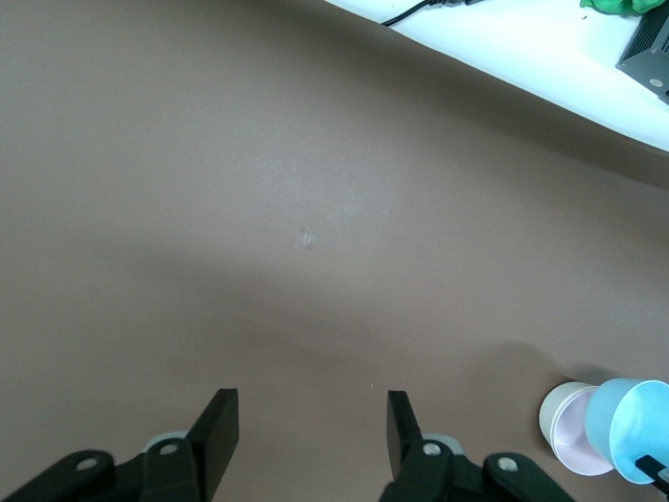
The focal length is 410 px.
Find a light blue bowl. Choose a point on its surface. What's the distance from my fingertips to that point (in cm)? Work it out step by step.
Where the fingertips would meet: pixel (312, 408), depth ≈ 16.4 cm
Light blue bowl: pixel (628, 408), depth ≈ 47.8 cm
Forward = object depth - fingertip depth = 47.8 - 16.4 = 31.4 cm
Right of the fingertips ≈ 35.7 cm
Down from the fingertips ≈ 12.0 cm
Distance = √(forward² + right² + down²) = √(31.4² + 35.7² + 12.0²) = 49.0 cm
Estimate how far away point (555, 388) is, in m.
0.568
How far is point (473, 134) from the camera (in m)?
0.525
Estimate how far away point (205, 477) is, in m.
0.121
